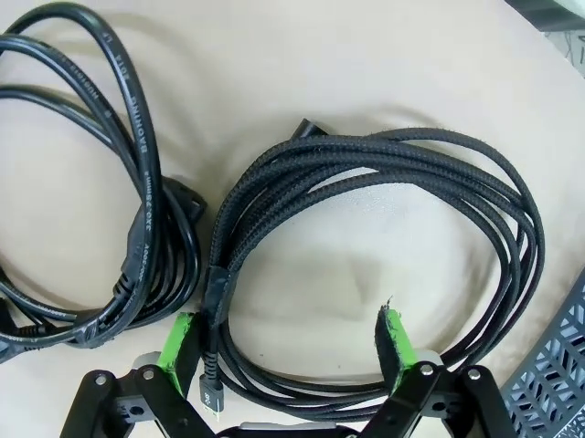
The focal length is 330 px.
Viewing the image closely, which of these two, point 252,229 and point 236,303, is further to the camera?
point 236,303

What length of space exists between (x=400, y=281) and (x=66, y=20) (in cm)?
20.0

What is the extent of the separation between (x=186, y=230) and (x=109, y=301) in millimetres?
61

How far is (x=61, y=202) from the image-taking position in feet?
0.415

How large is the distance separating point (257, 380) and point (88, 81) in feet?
0.537

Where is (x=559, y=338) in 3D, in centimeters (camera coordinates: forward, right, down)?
(17.9, 20.1, 8.5)

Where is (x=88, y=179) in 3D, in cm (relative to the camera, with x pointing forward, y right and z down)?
(12.4, -8.9, -2.0)

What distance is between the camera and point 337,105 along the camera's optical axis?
124mm

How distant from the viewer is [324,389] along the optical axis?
180mm

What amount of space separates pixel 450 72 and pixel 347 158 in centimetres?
6.7

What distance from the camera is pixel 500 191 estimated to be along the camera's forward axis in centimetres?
12.2

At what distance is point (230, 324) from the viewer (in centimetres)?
15.9

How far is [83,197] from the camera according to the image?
127mm

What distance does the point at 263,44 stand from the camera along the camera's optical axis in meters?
0.112

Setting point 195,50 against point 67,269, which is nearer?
point 195,50

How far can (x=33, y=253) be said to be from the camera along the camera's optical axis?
134 millimetres

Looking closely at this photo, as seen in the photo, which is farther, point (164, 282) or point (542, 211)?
point (542, 211)
